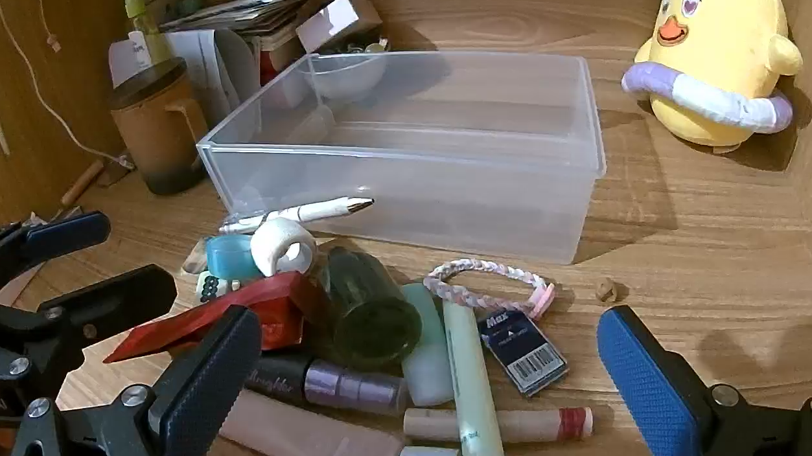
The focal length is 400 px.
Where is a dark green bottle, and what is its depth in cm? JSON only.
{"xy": [375, 324], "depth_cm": 17.3}
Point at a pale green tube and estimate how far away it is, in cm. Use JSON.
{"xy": [475, 412], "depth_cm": 14.1}
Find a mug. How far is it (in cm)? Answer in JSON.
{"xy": [155, 111], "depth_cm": 28.9}
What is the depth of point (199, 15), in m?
0.372
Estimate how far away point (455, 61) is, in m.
0.324
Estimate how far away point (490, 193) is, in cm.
21.0
